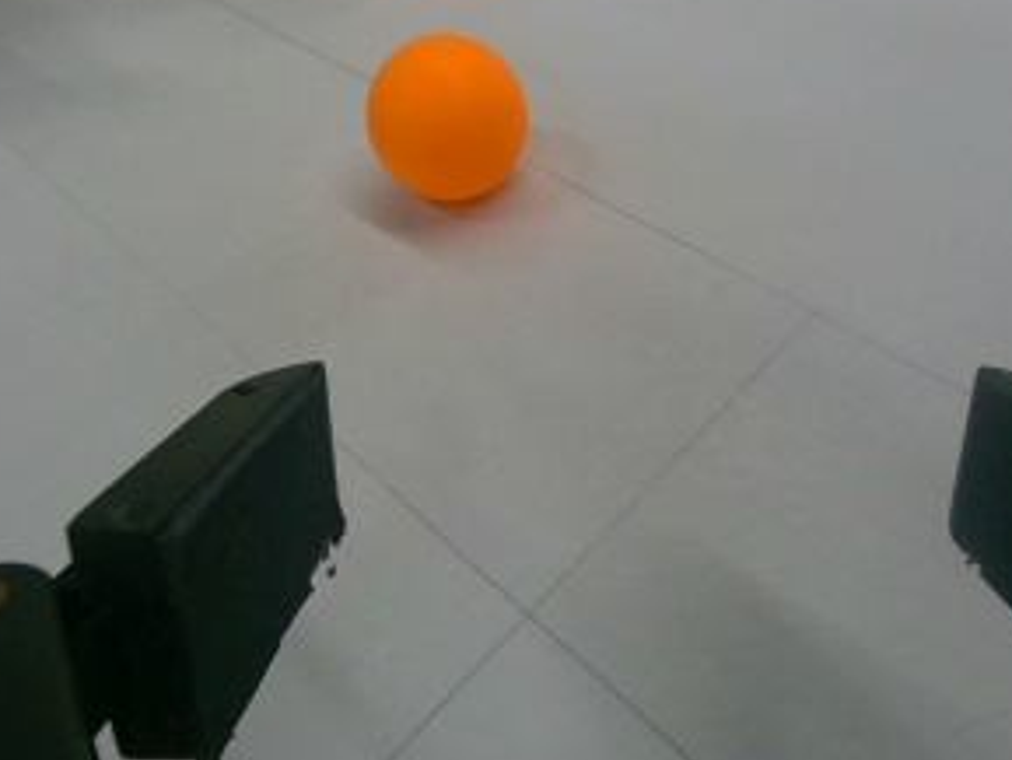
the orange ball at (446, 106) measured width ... 3.8 cm
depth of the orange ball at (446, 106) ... 17.5 cm
